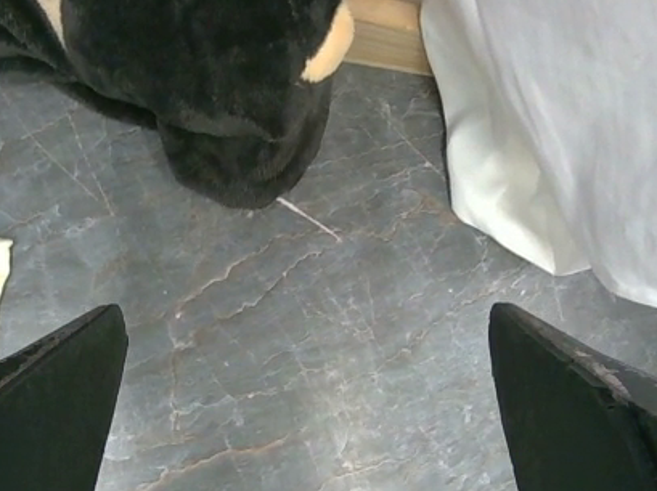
1. What is the distance between the camera and point (580,212)?
About 282 mm
2. If you stretched a string from point (580,212) straight to point (203,68), how long would it be?
About 178 mm
3. What is the true 3D distance from point (204,81) to point (0,183)?
About 135 mm
4. How far away from the viewer does point (466,434) sit?
About 374 mm
5. i need the depth for point (119,347)
About 143 mm
